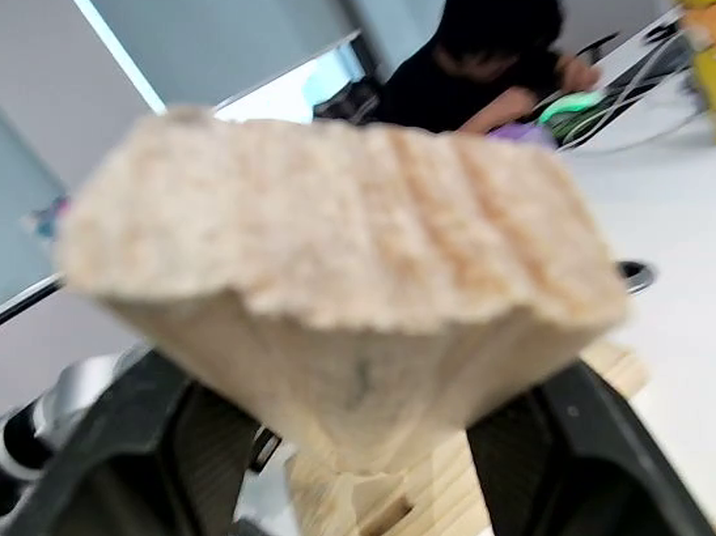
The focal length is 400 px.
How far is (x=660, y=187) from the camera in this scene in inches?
17.87

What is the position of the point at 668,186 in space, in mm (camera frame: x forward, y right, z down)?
(448, 342, -90)

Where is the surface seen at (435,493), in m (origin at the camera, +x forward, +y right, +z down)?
(0.238, 0.046, 0.135)

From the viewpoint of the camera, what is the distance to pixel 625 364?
0.263 meters

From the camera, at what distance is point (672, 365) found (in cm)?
25.9

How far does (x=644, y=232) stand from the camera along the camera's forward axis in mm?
397

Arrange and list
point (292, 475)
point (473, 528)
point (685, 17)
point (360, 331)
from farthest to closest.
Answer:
1. point (685, 17)
2. point (292, 475)
3. point (473, 528)
4. point (360, 331)

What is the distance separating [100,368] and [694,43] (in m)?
0.666

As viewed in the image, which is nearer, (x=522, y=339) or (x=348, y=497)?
(x=522, y=339)

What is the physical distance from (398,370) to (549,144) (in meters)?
0.767

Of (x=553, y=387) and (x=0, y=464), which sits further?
(x=0, y=464)

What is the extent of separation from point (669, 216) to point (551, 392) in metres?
0.442

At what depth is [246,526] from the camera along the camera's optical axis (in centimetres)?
29.8

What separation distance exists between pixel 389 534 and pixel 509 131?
0.704m

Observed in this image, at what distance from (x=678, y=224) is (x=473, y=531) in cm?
34.6

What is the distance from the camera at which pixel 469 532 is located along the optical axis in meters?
0.210

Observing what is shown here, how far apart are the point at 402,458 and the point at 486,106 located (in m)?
1.066

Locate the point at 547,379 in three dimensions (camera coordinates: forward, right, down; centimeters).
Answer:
(6.2, 2.9, 1.7)

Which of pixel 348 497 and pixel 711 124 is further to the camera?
pixel 711 124

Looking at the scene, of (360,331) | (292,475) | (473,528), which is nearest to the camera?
(360,331)

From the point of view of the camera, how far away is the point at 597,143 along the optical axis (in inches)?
25.92

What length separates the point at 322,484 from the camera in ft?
0.934

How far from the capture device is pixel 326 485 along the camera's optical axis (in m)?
0.282
